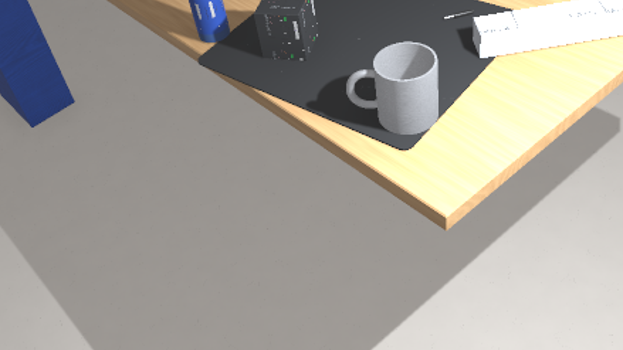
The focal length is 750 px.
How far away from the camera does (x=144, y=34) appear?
2684mm

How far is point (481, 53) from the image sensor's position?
3.340ft

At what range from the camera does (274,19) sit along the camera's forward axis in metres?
1.033

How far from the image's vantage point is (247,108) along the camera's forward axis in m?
2.318

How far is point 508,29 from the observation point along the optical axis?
0.998 meters

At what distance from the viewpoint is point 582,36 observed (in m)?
1.013

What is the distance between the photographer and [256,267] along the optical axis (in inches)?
74.39

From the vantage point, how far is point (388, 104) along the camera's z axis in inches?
36.16

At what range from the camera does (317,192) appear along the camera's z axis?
203.8 cm
